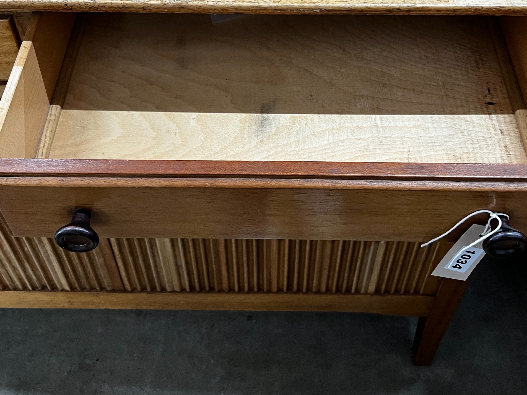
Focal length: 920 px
The image puts the white paper tag @ (460, 258) at a depth of 82 cm.
In the depth comparison of the white string tie and the tapered wooden leg, the closer one is the white string tie.
In this image, the depth of the fluted wood panel @ (276, 266) is roughly 108 cm.
The surface at (521, 177) is at a depth of 73 cm.
Depth-wise, of the surface at (23, 205) and the surface at (12, 249), the nearer is the surface at (23, 205).
